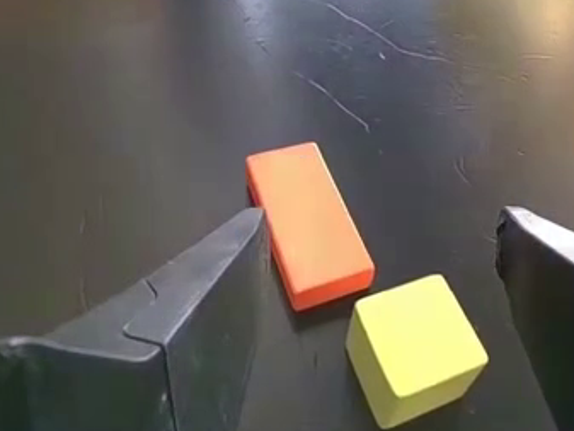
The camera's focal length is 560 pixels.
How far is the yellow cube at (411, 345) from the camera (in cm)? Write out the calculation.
True span ≈ 3.8 cm
Edge pixels: (387, 290), (439, 406)
Span in pixels = sqrt((439 - 387)^2 + (406 - 290)^2) = 127 px
Depth = focal length * true span / span in pixels = 560 * 3.8 / 127 = 16.8 cm
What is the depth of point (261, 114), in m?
0.254
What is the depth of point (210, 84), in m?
0.265
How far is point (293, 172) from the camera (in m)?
0.212
